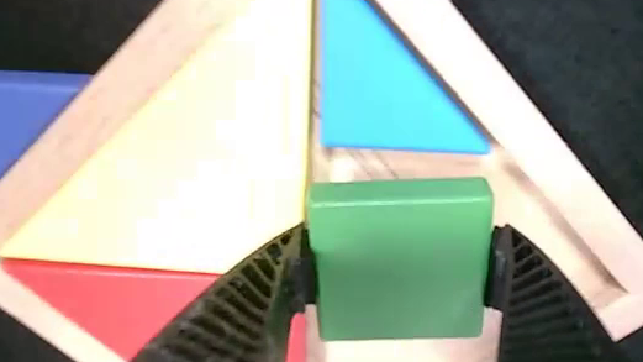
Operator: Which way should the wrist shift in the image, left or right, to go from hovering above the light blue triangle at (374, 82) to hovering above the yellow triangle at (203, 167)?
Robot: left
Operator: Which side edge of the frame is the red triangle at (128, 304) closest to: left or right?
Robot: left
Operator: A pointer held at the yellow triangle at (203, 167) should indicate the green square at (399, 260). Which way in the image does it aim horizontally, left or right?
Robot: right
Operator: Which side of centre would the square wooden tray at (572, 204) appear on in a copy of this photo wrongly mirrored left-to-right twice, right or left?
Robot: right
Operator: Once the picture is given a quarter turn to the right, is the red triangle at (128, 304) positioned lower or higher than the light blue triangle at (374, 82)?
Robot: higher
